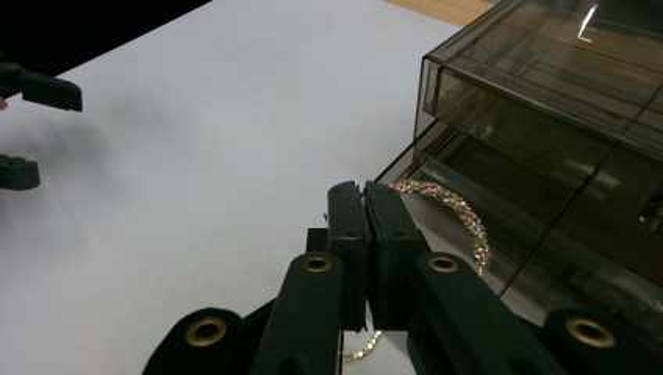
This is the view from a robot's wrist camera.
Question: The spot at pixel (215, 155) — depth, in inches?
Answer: 11.2 in

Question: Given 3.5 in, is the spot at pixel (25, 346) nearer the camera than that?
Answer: No

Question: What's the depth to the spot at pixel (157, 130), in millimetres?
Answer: 313 mm

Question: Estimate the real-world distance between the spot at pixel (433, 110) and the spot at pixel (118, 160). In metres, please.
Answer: 0.268 m

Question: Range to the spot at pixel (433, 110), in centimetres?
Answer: 17.2 cm

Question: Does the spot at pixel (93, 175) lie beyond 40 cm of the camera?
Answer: No

